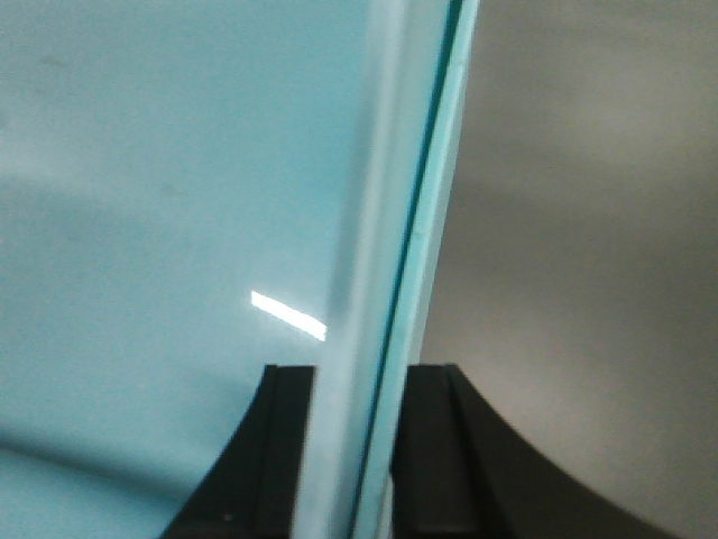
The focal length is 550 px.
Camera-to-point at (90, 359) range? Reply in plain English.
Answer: Judging by eye, the point at (90, 359) is 22.4 cm from the camera.
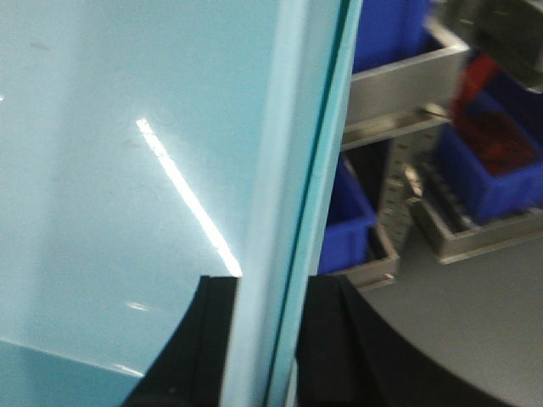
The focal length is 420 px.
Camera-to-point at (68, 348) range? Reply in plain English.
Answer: Judging by eye, the point at (68, 348) is 22.3 cm from the camera.
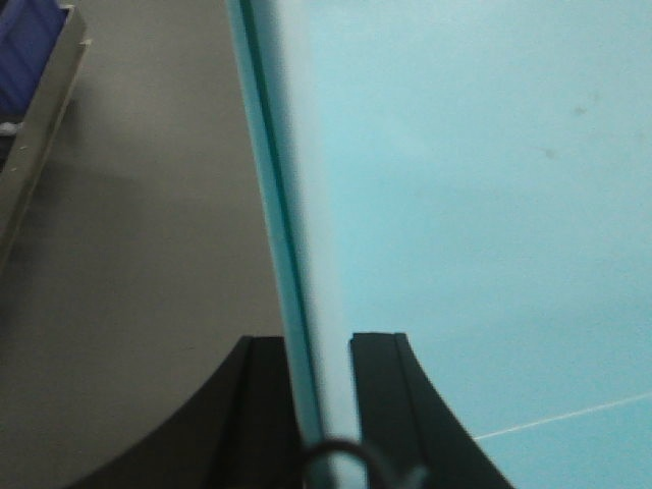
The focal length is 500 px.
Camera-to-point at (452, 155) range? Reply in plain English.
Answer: Judging by eye, the point at (452, 155) is 18.4 cm from the camera.
